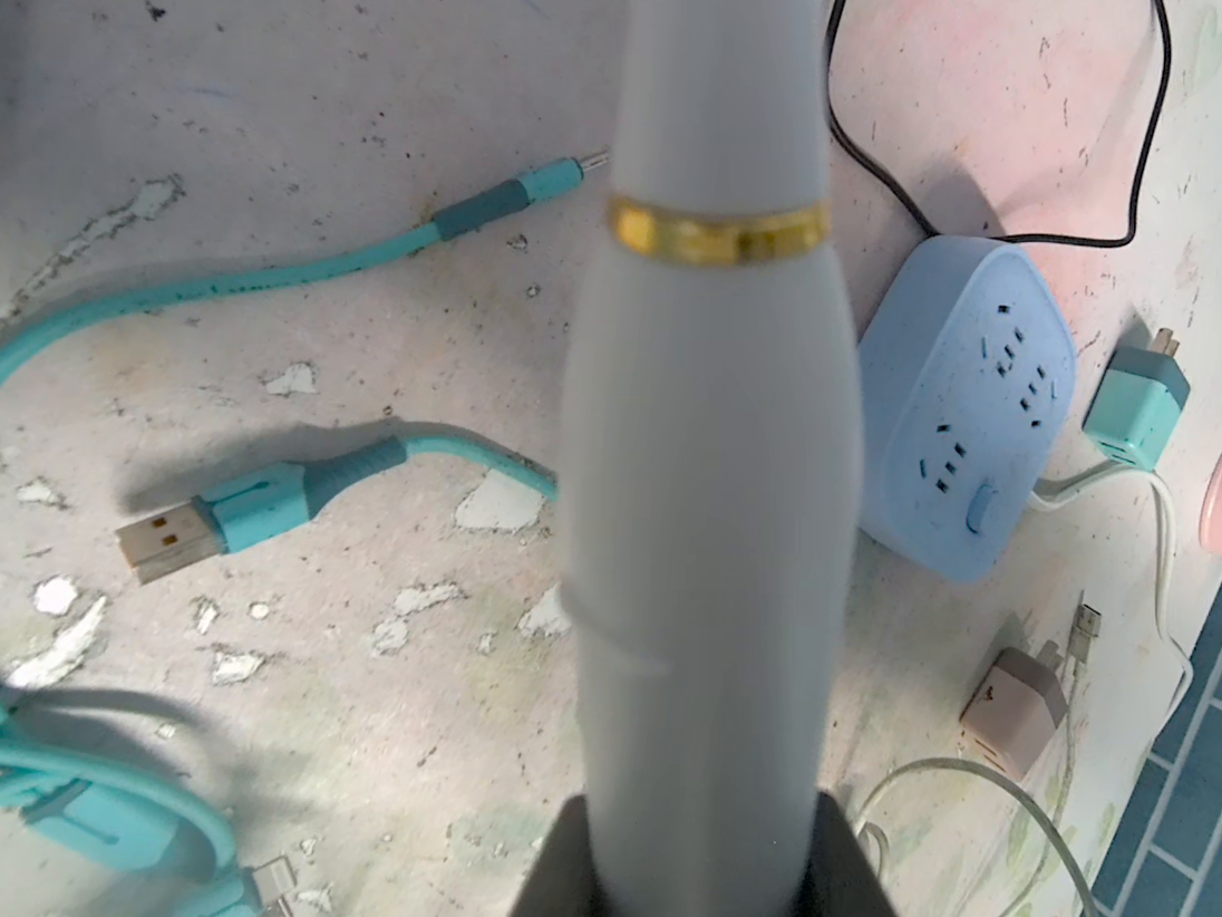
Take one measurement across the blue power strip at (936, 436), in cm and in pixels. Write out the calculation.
Actual size ≈ 9.9 cm
Edge pixels: (885, 545), (1024, 254)
Size in the image = √((1024 - 885)² + (545 - 254)²) = 322 px
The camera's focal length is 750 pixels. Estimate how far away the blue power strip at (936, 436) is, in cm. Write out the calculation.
Depth = focal length × actual size / size in the image = 750 × 9.9 / 322 = 23.1 cm
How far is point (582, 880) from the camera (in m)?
0.077
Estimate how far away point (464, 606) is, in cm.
18.1
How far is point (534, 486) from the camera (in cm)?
18.4
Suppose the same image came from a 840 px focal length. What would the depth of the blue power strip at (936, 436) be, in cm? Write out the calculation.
Depth = focal length × actual size / size in the image = 840 × 9.9 / 322 = 25.8 cm
